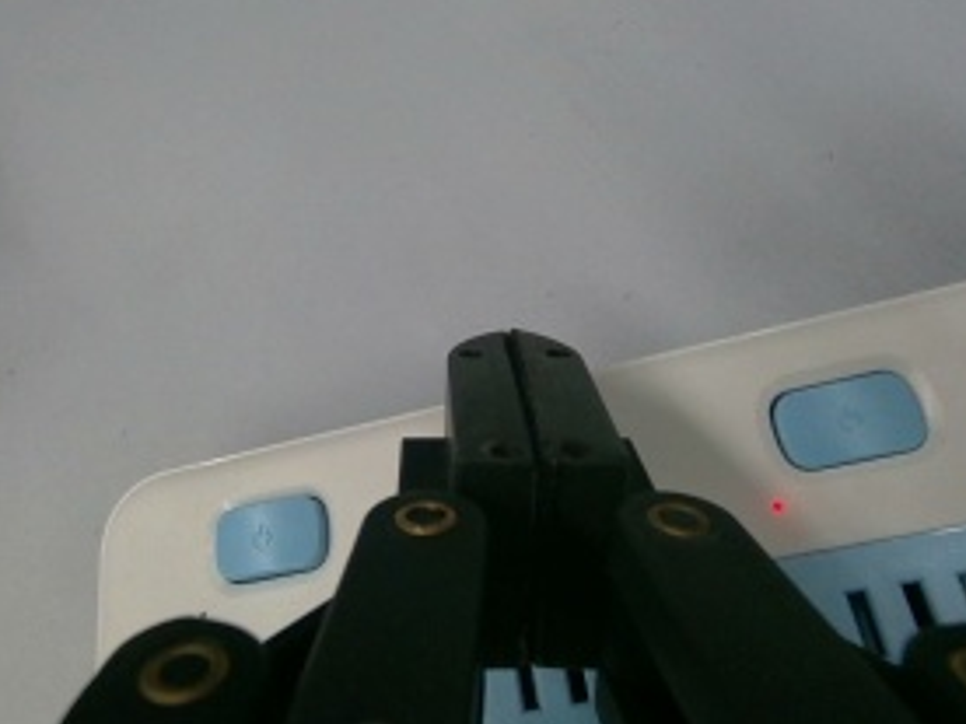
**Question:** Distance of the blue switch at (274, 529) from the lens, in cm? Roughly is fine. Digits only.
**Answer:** 12

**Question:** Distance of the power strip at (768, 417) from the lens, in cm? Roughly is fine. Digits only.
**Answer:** 10

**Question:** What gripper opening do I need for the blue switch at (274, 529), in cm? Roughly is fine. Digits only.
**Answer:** 1

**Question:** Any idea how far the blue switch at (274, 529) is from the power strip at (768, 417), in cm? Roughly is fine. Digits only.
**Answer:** 7

